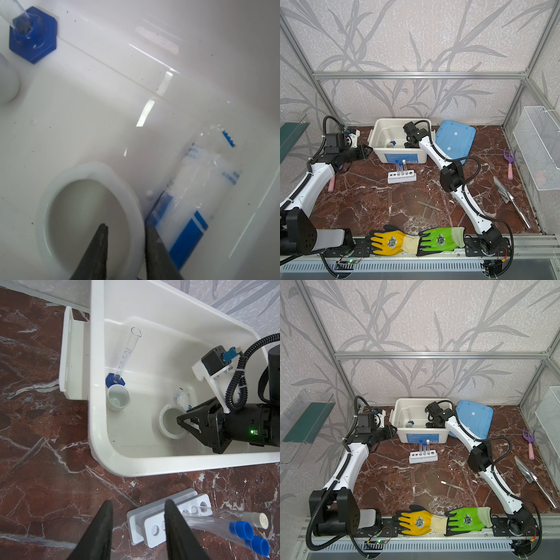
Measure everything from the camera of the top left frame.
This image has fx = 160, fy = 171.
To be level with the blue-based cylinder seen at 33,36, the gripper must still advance 9 centimetres.
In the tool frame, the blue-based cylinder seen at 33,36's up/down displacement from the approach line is 10 centimetres up.
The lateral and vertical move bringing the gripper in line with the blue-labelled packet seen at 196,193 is 5 centimetres right and 2 centimetres up.
